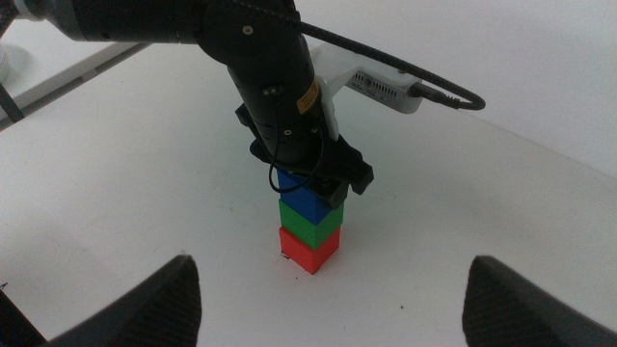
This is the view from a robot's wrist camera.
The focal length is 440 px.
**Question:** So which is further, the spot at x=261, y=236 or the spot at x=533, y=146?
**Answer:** the spot at x=533, y=146

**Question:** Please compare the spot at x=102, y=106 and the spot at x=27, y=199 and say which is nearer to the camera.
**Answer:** the spot at x=27, y=199

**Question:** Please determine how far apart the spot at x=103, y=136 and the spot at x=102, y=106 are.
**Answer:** approx. 7.0 cm

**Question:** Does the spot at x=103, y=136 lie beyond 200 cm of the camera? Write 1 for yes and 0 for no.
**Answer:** 0

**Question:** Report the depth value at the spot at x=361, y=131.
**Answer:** approx. 66.6 cm

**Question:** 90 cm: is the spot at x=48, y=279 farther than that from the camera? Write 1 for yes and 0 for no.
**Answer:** 0

